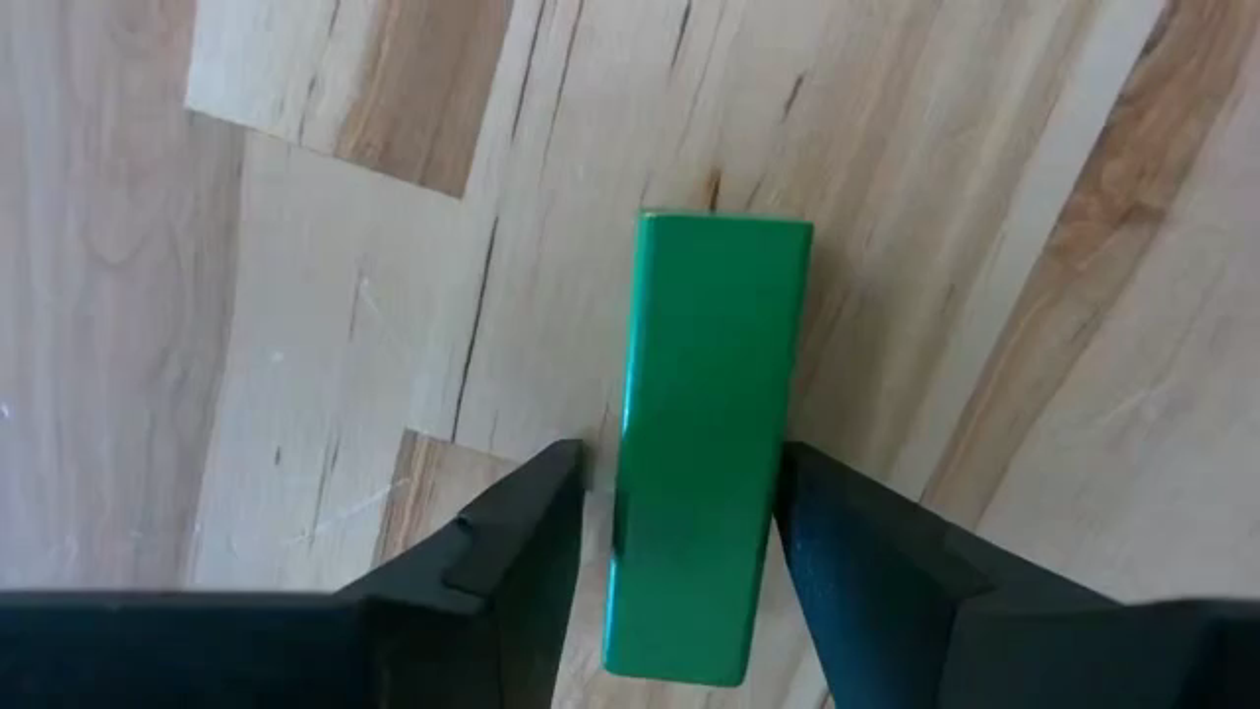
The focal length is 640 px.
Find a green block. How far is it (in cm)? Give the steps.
Location: (719, 264)
Endpoints: (623, 438), (778, 456)
Size in pixels = √((778 − 623)² + (456 − 438)²) = 156 px
Real size ≈ 2.2 cm
Depth = focal length × real size / size in pixels = 640 × 2.2 / 156 = 9.0 cm
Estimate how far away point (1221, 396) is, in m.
0.101
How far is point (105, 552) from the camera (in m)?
0.116
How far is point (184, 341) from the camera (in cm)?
10.4
